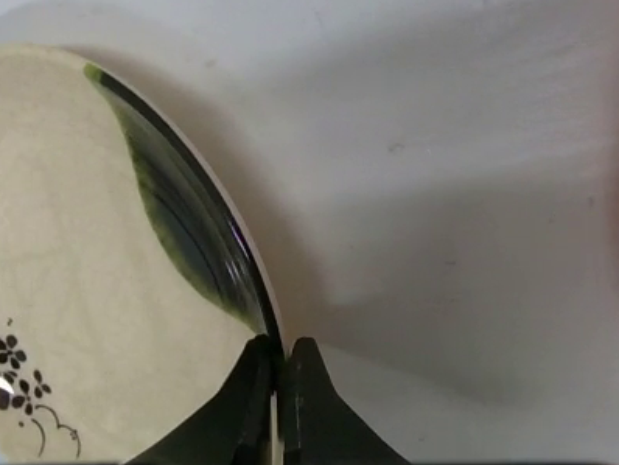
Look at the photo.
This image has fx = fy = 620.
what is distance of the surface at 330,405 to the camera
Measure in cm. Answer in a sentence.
The depth of the surface at 330,405 is 9.8 cm.
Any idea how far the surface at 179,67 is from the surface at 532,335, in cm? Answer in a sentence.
The surface at 179,67 and the surface at 532,335 are 10.2 cm apart.
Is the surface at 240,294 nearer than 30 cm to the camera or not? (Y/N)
Y.
